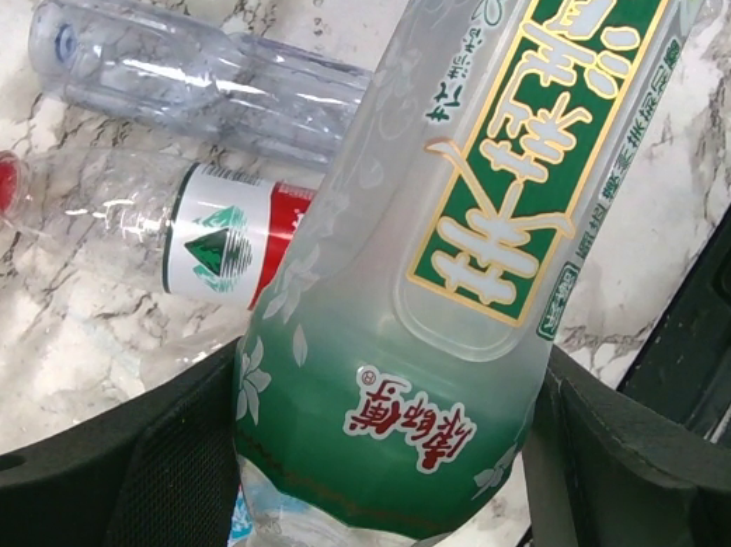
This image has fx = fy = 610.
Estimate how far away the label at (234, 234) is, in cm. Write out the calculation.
Real size ~ 6.0 cm
Edge pixels: (217, 303), (250, 174)
Size in the image = sqrt((250 - 217)**2 + (303 - 174)**2) = 133 px
Depth = focal length * real size / size in the image = 610 * 6.0 / 133 = 27.5 cm
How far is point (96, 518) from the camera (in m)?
0.069
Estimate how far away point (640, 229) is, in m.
0.370
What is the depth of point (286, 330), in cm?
10.6
